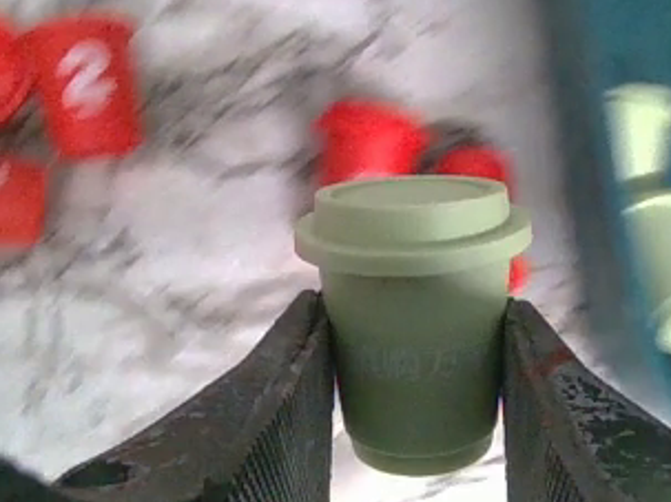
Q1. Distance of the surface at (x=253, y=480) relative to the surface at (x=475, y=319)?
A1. 5.6 centimetres

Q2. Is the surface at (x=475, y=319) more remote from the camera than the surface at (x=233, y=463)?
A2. Yep

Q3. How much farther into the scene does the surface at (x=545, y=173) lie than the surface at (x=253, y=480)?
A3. 21.1 centimetres

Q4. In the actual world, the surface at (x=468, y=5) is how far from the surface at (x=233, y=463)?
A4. 24.8 centimetres

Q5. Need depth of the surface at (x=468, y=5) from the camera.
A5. 29.9 centimetres

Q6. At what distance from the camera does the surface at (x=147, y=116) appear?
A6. 28.2 centimetres

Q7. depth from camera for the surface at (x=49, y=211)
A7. 27.5 centimetres

